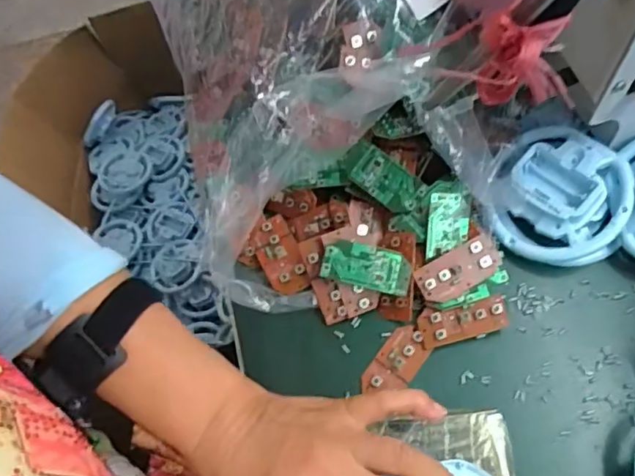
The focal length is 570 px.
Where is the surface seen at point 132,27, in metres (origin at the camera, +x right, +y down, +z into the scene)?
(-0.336, -0.387, 1.106)

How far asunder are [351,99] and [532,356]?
21.3cm

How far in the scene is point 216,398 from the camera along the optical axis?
1.063ft

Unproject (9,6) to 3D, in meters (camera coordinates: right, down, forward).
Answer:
(-0.776, -0.587, 1.554)

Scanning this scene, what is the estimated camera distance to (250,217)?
413mm

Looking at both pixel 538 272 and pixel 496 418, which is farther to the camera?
pixel 538 272

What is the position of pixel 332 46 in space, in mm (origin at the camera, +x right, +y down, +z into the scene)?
(13, -137, 416)

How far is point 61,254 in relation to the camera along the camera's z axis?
337 mm

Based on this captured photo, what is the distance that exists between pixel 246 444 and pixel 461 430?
5.22 inches

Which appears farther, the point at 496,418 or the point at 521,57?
the point at 496,418

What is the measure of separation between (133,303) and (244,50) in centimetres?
21.6

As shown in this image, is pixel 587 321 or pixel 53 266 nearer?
pixel 53 266

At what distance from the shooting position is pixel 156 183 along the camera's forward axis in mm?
1149

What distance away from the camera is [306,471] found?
283 millimetres

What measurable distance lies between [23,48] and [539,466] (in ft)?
5.148

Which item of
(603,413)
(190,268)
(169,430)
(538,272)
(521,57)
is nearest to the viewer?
(521,57)

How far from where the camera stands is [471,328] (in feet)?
1.245

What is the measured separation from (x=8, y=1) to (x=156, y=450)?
4.921ft

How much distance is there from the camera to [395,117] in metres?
0.401

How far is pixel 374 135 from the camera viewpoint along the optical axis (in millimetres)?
399

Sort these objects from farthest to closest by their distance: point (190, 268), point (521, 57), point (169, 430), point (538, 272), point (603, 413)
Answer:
1. point (190, 268)
2. point (538, 272)
3. point (603, 413)
4. point (169, 430)
5. point (521, 57)

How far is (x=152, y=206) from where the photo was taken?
113.5 centimetres

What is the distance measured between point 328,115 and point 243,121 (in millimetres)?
63
